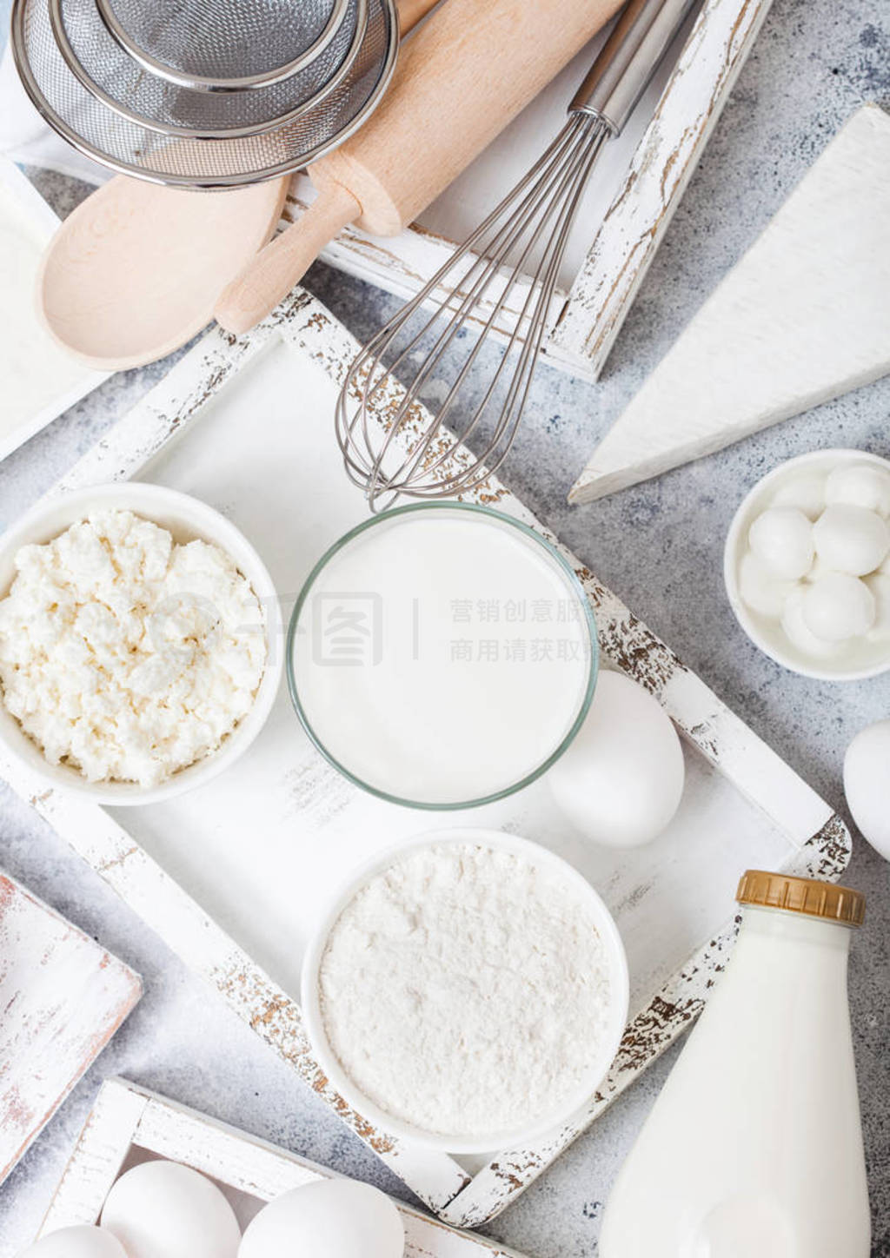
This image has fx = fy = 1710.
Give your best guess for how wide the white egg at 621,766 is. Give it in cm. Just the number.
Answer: 4.1
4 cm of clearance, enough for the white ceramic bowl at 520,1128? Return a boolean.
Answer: false
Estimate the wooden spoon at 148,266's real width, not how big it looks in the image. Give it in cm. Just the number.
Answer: 5.9
